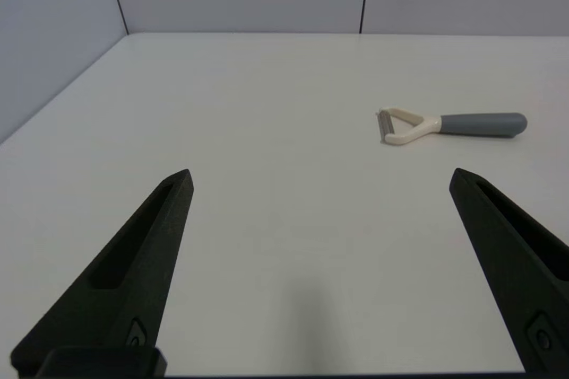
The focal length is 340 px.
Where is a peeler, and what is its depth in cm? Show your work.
Pixel: (499, 123)
Edges: (379, 125), (521, 131)
Span in the image = √((521 - 379)² + (131 - 125)²) = 142 px
True span ≈ 13.9 cm
Depth = focal length × true span / span in the image = 340 × 13.9 / 142 = 33.3 cm
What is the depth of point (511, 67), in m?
0.487
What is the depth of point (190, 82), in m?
0.441
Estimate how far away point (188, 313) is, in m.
0.207
